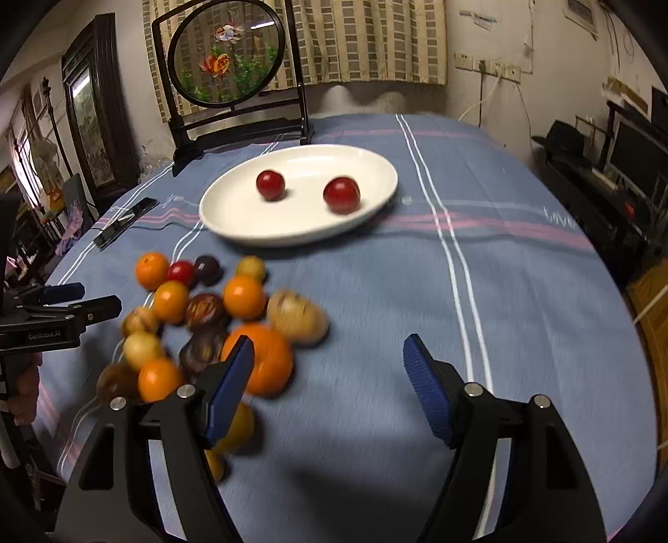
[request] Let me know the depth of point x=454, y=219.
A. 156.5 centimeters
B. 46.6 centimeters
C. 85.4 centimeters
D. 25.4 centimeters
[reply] D
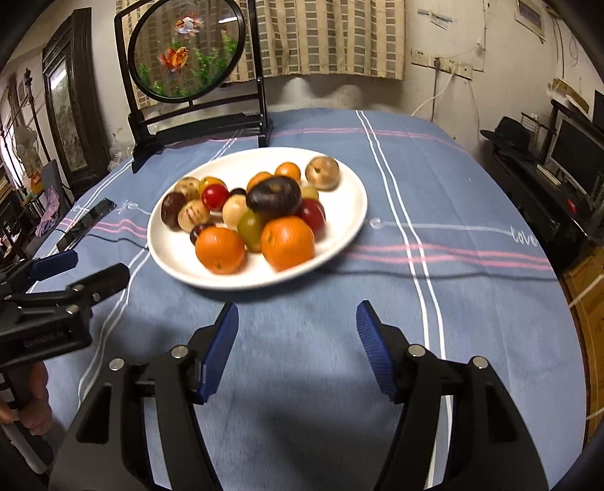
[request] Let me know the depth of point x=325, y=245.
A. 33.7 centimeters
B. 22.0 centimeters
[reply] B
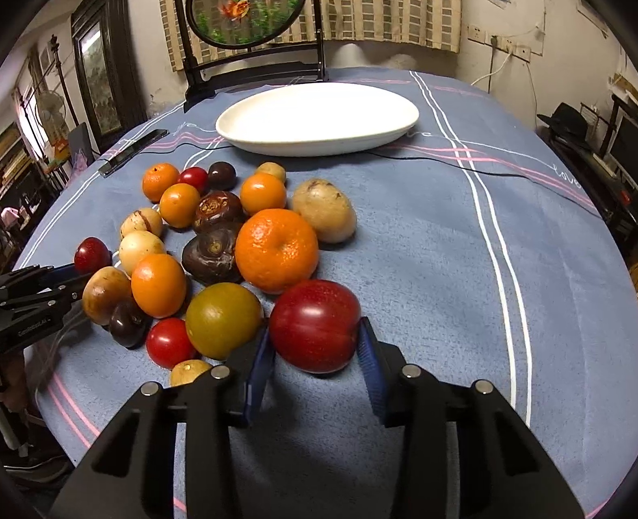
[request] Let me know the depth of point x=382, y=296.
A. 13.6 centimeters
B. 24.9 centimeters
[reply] A
